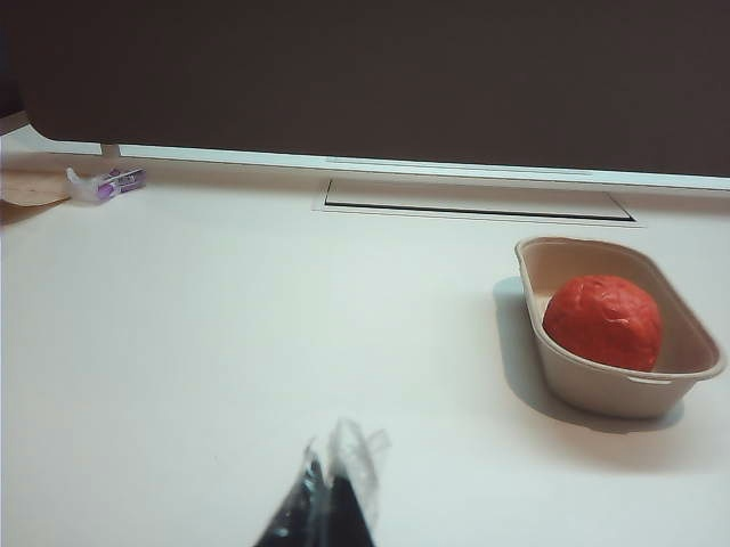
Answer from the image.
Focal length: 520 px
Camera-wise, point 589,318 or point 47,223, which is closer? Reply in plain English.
It's point 589,318.

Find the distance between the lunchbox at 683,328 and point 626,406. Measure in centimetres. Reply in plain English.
About 8.3 centimetres apart.

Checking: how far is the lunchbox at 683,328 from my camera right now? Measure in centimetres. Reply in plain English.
Around 35.9 centimetres.

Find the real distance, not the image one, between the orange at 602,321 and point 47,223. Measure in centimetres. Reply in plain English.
Close to 54.6 centimetres.

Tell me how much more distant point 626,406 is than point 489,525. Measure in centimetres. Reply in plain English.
Roughly 5.5 centimetres.

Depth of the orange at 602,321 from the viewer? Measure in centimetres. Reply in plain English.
Approximately 31.8 centimetres.

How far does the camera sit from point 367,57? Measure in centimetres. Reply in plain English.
About 65.9 centimetres.

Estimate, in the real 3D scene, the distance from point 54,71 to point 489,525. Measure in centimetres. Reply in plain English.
74.8 centimetres

